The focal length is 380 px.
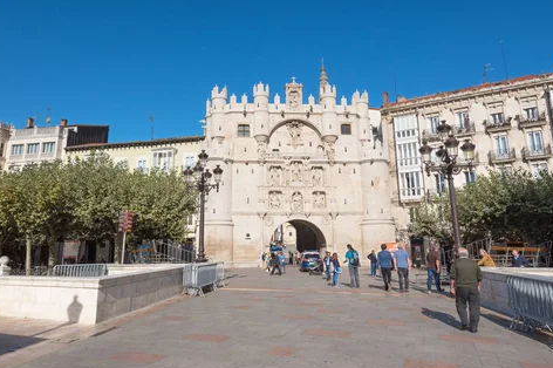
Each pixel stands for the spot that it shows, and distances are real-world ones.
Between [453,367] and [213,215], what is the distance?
33099 millimetres

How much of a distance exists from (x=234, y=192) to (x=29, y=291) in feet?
97.1

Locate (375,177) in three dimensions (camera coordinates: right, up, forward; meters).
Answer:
(10.22, 0.71, 39.55)

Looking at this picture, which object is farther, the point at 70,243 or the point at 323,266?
the point at 70,243

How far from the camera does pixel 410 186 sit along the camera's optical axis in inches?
1603

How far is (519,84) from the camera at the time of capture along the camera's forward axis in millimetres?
37151

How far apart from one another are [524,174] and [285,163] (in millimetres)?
20827

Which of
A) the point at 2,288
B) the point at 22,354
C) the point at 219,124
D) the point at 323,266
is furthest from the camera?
the point at 219,124

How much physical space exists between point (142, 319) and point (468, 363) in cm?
683

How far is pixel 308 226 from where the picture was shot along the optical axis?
136 feet

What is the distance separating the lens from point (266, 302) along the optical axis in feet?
39.5

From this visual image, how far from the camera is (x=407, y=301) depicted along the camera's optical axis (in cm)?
1244

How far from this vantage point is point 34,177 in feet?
75.4

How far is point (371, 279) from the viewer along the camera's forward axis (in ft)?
70.3

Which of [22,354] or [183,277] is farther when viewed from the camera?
[183,277]

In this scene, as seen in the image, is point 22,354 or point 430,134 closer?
point 22,354

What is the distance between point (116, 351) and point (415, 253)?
36684 millimetres

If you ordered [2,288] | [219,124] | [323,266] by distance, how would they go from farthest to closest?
1. [219,124]
2. [323,266]
3. [2,288]

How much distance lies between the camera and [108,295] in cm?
894

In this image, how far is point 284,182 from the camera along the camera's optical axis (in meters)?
39.9

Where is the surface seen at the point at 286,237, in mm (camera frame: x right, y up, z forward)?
(1749, -9656, 69611)

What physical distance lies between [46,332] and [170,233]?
20.0 metres

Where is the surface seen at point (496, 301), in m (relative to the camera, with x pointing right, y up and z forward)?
(5.98, -3.19, 10.71)
